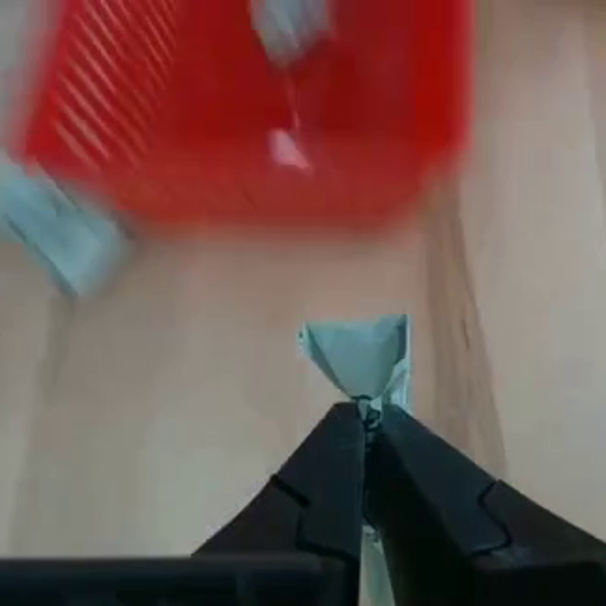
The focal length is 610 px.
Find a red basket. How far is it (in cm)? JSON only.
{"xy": [199, 133], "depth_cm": 21.1}
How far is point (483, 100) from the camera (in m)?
0.21
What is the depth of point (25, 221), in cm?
20.3
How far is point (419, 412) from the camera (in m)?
0.18
